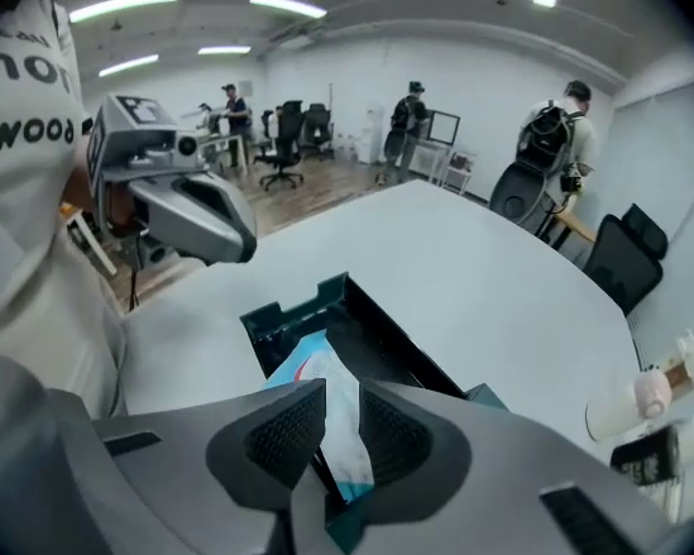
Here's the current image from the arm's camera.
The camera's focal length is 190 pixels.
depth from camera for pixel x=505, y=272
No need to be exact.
34 centimetres
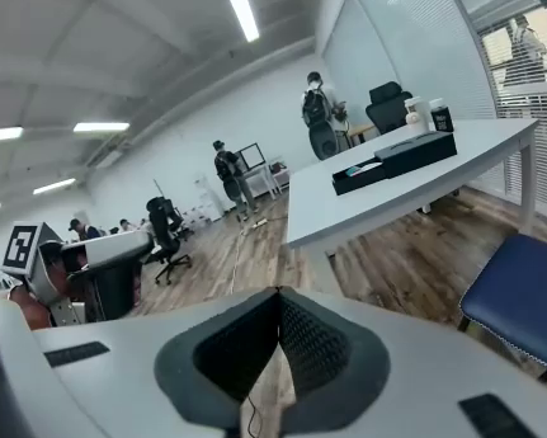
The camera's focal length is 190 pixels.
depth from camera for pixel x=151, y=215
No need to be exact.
245 centimetres
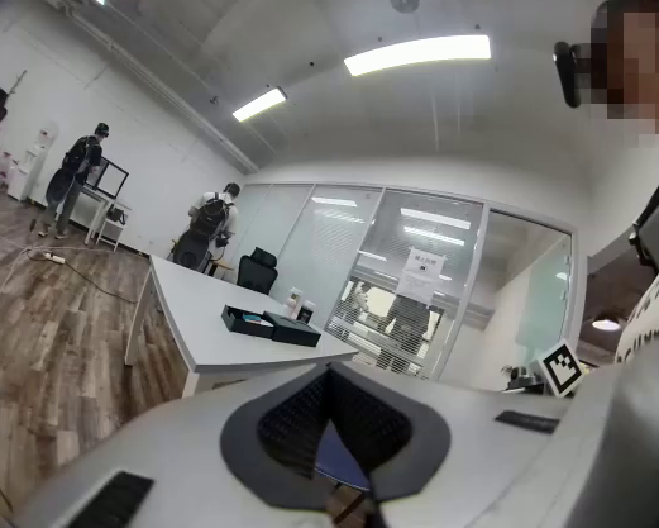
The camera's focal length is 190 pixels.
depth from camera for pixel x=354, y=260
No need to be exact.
200 centimetres
